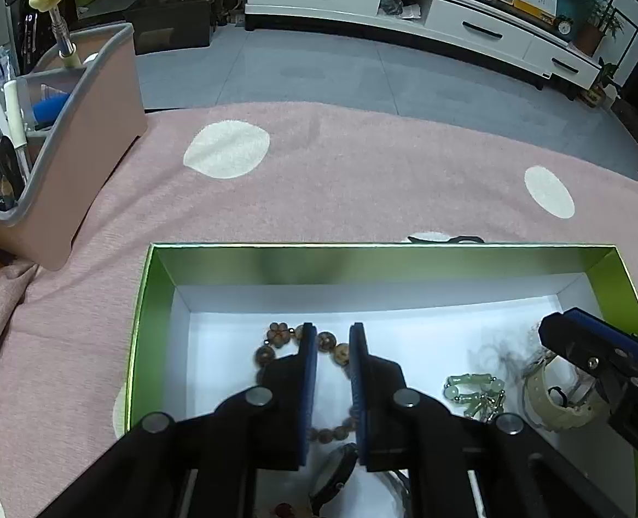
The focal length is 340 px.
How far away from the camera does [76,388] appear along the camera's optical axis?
150 millimetres

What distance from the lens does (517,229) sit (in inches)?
10.06

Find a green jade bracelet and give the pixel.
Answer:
(475, 390)

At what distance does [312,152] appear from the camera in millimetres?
263

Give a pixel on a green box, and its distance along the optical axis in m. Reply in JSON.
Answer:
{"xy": [387, 251], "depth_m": 0.141}

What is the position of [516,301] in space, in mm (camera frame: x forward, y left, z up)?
(212, -142, -32)

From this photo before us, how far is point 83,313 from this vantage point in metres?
0.173

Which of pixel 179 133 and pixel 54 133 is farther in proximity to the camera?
pixel 179 133

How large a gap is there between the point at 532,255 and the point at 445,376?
8.7 centimetres

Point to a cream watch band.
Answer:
(551, 403)

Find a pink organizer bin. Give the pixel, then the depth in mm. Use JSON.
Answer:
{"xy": [86, 146], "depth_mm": 187}

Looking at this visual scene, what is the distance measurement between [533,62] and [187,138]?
191.8cm

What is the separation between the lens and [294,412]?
77 mm

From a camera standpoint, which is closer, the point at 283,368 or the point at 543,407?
the point at 283,368

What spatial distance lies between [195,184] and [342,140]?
12.7cm

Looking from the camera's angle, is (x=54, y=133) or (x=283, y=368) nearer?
(x=283, y=368)

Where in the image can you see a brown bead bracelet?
[278, 338]

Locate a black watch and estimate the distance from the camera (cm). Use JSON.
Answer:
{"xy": [338, 469], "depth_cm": 12.6}

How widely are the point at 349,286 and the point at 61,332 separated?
18.3 centimetres

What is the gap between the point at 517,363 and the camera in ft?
0.622

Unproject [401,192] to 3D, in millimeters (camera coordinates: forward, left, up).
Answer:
(256, -65, 53)

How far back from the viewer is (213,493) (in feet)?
0.159

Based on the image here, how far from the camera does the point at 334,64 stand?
119.0cm
